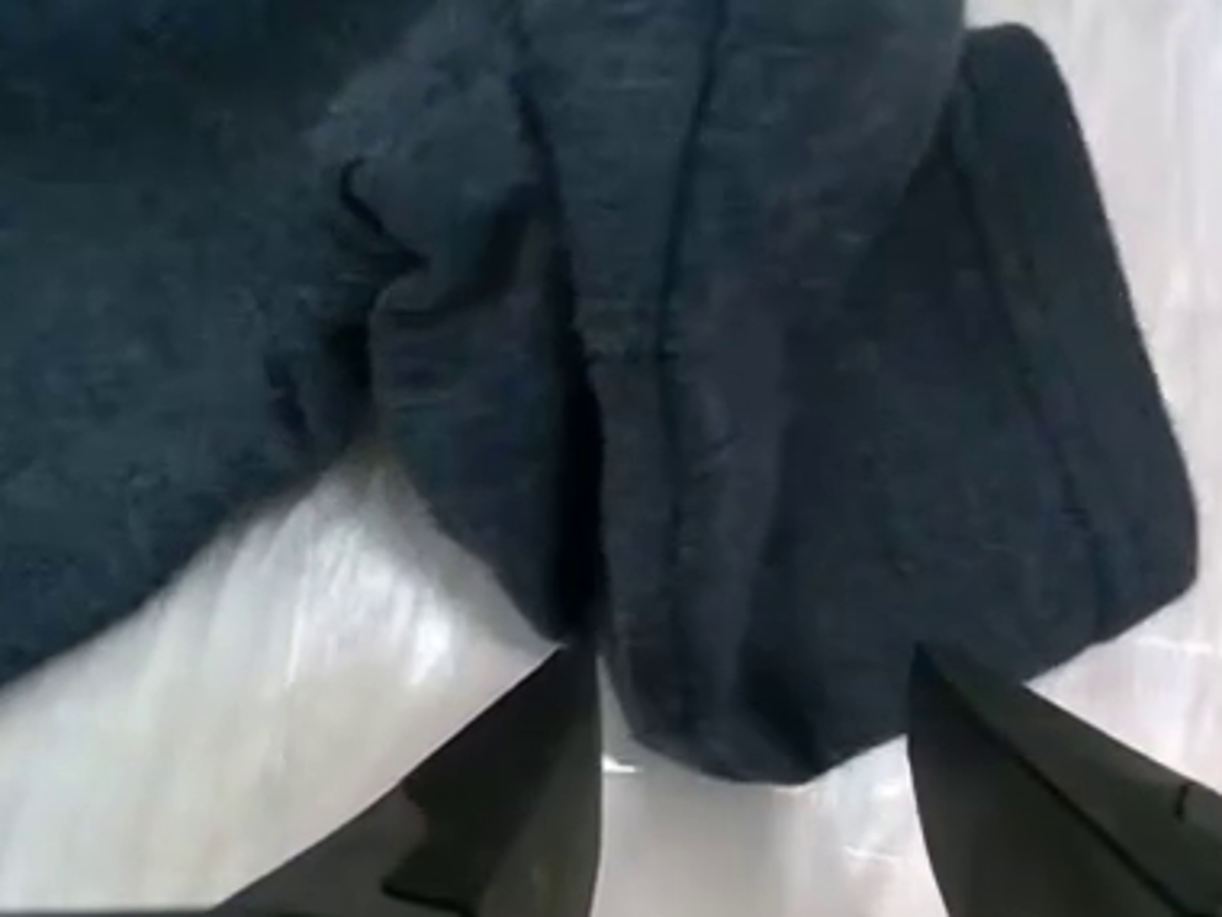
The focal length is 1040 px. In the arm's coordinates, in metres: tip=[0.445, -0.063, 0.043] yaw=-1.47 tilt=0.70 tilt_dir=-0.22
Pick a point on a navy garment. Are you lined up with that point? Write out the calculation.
Navy garment: pixel (104, 210)
Where the gripper would land if it went straight down: (678, 722)
Error right in the picture ≈ -0.077 m
Error up in the picture ≈ 0.063 m
Picture right, in the arm's axes = (cos(yaw), sin(yaw)) = (cos(-1.47), sin(-1.47)) = (0.101, -0.995)
Picture up, in the arm's axes = (-sin(yaw), cos(yaw)) = (0.995, 0.101)
Move = error right × picture right + error up × picture up = -0.077 × (0.101, -0.995) + 0.063 × (0.995, 0.101) = (0.055, 0.083) m
Target = tip + move = (0.445, -0.063) + (0.055, 0.083) = (0.500, 0.020) m
Distance to move = √(0.055² + 0.083²) = 0.100 m
Lined up (within 0.02 m)? 0.100 ≥ 0.02, so no
